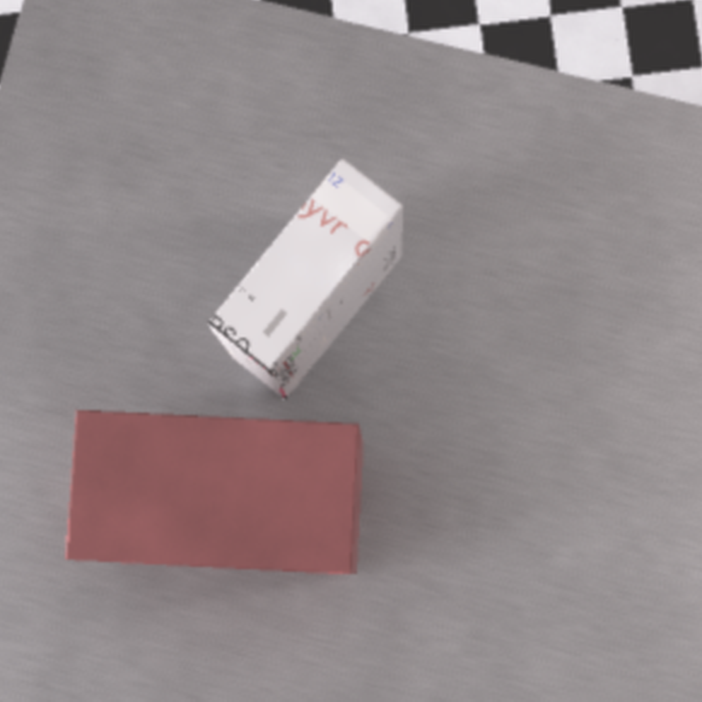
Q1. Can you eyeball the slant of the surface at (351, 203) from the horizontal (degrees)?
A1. 0

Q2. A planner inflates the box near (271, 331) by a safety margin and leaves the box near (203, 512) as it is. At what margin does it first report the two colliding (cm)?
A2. 1.9

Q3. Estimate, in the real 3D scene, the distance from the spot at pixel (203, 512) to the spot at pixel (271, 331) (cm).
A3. 7.9

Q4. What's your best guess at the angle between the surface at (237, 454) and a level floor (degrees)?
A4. 0

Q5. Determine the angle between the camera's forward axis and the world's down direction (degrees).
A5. 6

